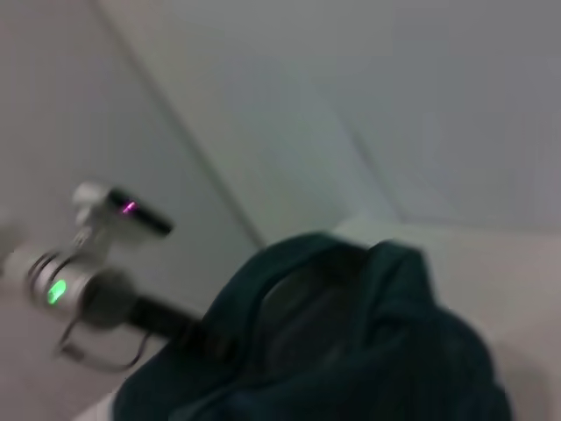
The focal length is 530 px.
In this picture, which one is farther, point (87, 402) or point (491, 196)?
point (87, 402)

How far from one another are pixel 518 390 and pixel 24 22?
1.379 meters

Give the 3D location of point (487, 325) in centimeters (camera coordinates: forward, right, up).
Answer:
(47.6, 17.9, -10.1)

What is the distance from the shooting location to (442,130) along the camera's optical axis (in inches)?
21.71

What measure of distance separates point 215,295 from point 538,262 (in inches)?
44.43

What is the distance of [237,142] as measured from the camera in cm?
107.2

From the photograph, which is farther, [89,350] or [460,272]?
[89,350]

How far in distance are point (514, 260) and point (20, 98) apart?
1.241 meters

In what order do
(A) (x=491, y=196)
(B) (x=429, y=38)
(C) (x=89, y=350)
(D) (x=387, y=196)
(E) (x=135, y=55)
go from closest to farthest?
(B) (x=429, y=38) < (A) (x=491, y=196) < (D) (x=387, y=196) < (E) (x=135, y=55) < (C) (x=89, y=350)

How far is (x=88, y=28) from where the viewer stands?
1.371 meters

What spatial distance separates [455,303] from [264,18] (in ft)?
1.367

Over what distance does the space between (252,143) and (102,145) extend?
1.882 ft

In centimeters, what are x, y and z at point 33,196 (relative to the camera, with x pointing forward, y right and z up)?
(136.5, -64.3, 4.0)

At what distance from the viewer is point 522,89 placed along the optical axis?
0.445m

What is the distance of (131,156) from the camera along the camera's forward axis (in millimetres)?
1426

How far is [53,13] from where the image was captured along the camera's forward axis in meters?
1.345

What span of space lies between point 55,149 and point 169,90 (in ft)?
1.234

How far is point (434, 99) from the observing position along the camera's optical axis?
0.530 meters

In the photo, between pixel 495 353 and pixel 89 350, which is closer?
pixel 495 353

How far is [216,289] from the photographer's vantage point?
1.536 meters

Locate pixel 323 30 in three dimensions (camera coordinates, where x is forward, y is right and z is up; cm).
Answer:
(59.4, 4.1, 20.3)

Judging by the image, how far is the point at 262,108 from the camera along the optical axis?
863 millimetres

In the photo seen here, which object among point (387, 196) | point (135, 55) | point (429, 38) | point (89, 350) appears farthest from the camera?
point (89, 350)
